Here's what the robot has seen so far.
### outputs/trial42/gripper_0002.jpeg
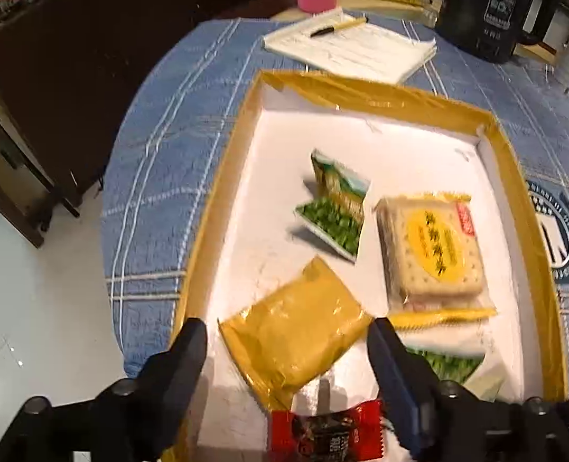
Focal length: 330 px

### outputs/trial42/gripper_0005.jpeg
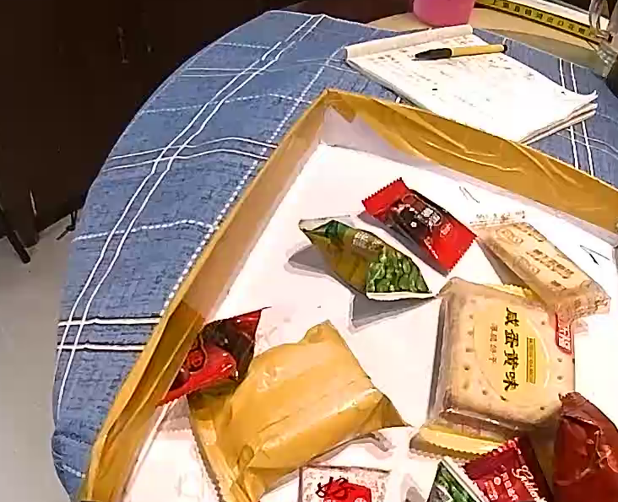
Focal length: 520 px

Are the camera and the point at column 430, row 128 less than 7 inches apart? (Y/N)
N
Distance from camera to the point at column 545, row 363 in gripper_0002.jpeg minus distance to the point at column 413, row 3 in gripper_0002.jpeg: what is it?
-16.9 inches, approximately.
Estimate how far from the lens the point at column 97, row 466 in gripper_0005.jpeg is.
About 6.2 inches.
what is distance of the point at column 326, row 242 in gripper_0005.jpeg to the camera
10.2 inches from the camera.
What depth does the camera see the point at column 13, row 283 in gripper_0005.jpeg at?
48.5 inches from the camera.
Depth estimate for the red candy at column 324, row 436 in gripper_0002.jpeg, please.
Estimated at 5.5 inches.
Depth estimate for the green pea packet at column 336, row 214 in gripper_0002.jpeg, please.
Looks like 8.0 inches.
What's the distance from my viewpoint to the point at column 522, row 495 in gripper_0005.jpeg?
The point at column 522, row 495 in gripper_0005.jpeg sits about 7.2 inches away.
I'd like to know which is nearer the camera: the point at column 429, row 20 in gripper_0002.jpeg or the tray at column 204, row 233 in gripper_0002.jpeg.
The tray at column 204, row 233 in gripper_0002.jpeg is in front.
